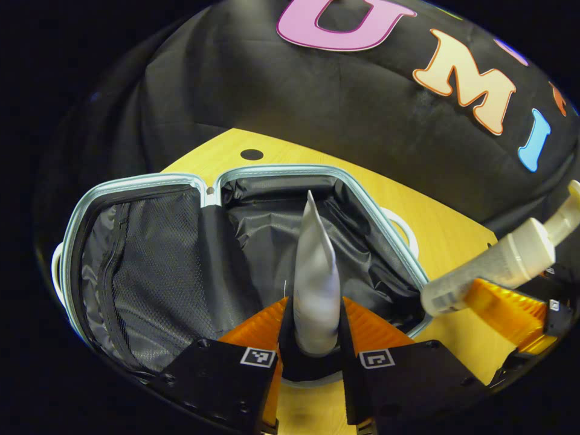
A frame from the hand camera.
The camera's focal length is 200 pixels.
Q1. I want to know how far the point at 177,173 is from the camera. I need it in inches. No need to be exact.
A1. Somewhere near 10 inches.

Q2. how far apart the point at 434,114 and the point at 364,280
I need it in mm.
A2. I'd say 474 millimeters.

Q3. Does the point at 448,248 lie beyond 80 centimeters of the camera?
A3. no

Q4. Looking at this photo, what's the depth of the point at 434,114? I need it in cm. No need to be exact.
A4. It's 31 centimeters away.

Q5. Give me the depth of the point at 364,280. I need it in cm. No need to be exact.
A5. It's roughly 25 centimeters from the lens.

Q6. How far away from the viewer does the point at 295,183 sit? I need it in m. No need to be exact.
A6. The camera is 0.31 meters from the point at 295,183.

